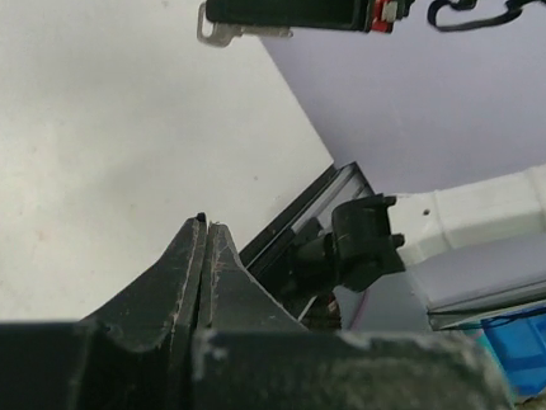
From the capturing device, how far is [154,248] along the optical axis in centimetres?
47.8

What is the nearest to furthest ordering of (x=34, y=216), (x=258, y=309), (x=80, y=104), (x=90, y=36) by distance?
(x=258, y=309), (x=34, y=216), (x=80, y=104), (x=90, y=36)

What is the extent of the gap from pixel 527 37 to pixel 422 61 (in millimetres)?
137

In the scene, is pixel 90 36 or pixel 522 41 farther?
pixel 522 41

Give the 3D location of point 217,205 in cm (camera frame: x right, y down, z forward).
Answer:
(-6.4, 0.0, 57.2)

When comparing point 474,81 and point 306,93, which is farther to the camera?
point 306,93

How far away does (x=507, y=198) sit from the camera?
19.47 inches

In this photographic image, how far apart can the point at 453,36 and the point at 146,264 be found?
54.4cm

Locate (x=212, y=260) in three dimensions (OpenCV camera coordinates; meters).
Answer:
(-0.013, 0.012, 0.109)

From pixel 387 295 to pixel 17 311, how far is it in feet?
1.89

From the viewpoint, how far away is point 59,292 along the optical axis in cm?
38.6

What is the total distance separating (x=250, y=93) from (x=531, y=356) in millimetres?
780

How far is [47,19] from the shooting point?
0.47 metres

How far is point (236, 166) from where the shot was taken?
2.054 feet

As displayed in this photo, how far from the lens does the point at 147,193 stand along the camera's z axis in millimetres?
497

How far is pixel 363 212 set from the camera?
54.7 centimetres

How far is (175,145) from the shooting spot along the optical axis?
1.816ft

